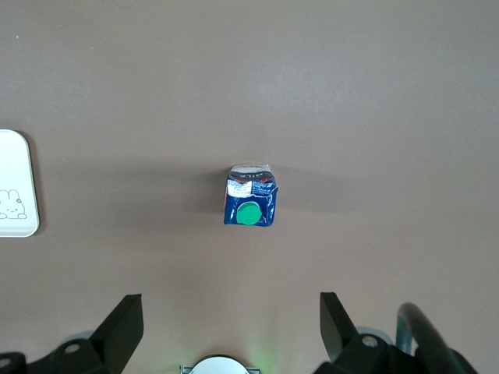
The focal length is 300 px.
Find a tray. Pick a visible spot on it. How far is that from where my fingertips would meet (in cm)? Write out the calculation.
Where the fingertips would meet: pixel (231, 298), depth ≈ 16.4 cm
Tray: pixel (12, 188), depth ≈ 60.6 cm
Forward = object depth − fingertip depth = 60.6 − 16.4 = 44.2 cm
Right of the fingertips ≈ -47.4 cm
Down from the fingertips ≈ -6.0 cm
Total distance = √(forward² + right² + down²) = √(44.2² + (-47.4)² + (-6.0)²) = 65.1 cm
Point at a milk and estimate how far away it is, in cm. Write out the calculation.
Location: (249, 204)
Opposite edges: (226, 193), (275, 196)
Span in pixels = √((275 − 226)² + (196 − 193)²) = 49 px
Actual span ≈ 6.9 cm
Distance from the camera = focal length × actual span ÷ span in pixels = 300 × 6.9 ÷ 49 = 42.2 cm
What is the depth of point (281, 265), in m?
0.65
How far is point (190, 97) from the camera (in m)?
0.57
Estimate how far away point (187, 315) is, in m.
0.68
